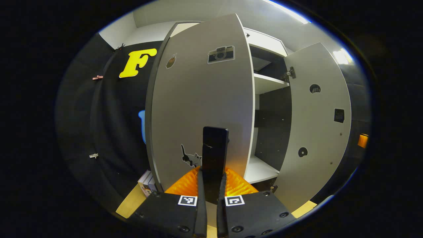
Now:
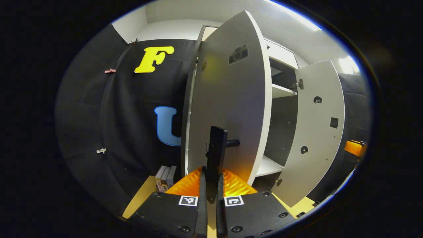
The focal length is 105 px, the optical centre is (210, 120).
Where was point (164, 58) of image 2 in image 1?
[147, 60]
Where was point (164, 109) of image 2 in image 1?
hidden
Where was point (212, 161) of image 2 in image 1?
moved
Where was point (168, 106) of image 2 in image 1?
hidden
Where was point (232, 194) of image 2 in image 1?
on the gripper
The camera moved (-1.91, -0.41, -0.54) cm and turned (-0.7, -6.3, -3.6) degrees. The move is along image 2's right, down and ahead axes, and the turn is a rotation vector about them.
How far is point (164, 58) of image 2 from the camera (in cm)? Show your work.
Match in image 1: (147, 60)
Lens distortion: too large to triangulate
Estimated depth: about 51.0 cm
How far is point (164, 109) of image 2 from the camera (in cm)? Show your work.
Match in image 1: hidden, so can't triangulate
Estimated depth: about 55.3 cm
